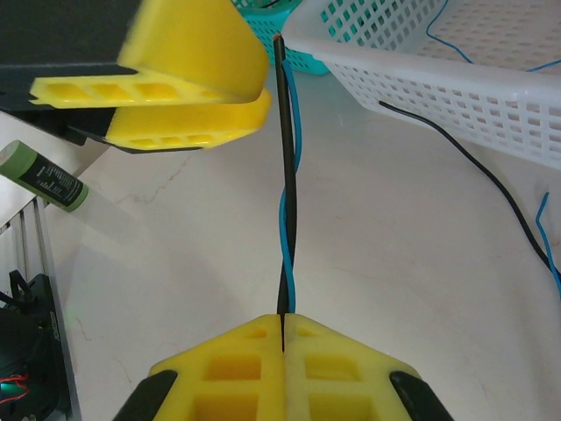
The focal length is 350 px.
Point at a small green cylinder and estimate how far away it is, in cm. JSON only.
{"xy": [24, 166], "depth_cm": 44.1}
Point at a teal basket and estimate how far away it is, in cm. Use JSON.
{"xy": [266, 21], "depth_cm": 32.4}
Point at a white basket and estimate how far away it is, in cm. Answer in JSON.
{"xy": [501, 107], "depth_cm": 17.7}
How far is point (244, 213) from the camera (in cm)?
33.8
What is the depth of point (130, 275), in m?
0.367
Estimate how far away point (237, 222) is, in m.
0.335
